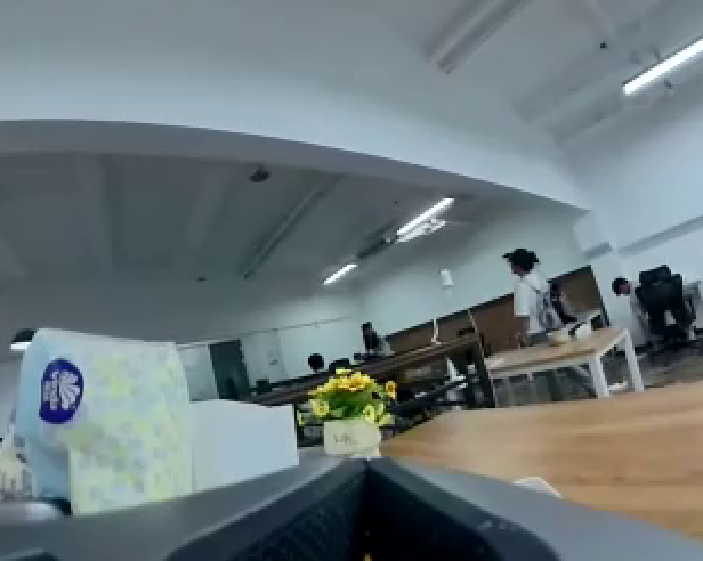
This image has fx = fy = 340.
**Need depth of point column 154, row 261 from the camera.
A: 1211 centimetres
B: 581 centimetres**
B

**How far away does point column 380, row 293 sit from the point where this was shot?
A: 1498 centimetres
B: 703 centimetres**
B

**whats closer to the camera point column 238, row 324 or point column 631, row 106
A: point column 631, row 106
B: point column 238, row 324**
A

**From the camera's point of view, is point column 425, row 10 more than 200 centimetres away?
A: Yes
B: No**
A

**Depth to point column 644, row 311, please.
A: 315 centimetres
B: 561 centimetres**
A

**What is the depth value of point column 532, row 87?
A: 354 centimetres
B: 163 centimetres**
A

